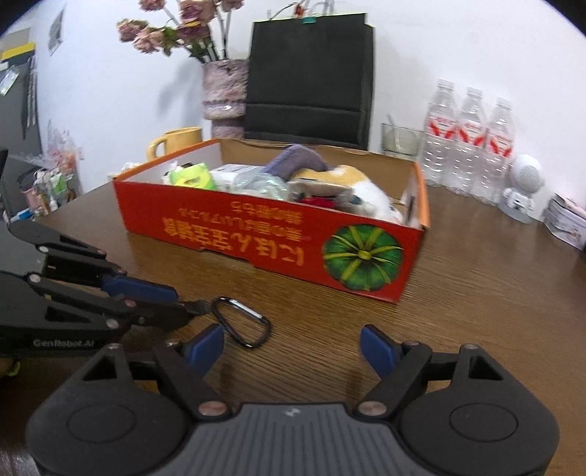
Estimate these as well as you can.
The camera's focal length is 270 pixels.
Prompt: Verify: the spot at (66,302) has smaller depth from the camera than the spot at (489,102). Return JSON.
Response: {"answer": true}

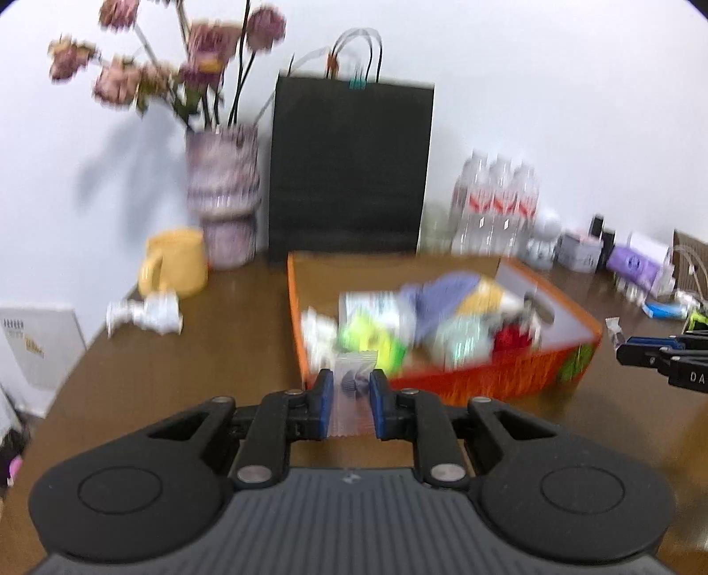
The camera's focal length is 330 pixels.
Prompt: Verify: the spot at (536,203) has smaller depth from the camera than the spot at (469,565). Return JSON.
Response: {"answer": false}

